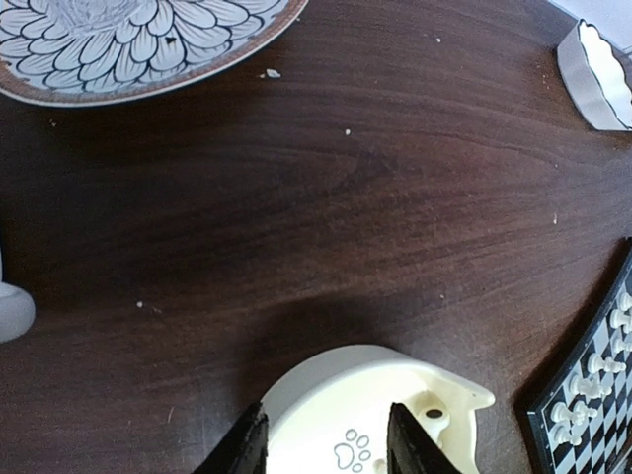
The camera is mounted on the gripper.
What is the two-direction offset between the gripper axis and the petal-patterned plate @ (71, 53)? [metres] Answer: left 0.139 / up 0.131
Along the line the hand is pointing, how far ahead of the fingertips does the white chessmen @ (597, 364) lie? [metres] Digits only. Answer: 0.097
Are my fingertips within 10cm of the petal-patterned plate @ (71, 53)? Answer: no
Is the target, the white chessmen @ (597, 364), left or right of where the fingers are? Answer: right
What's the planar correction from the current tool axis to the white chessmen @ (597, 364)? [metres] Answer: right 0.251 / down 0.105
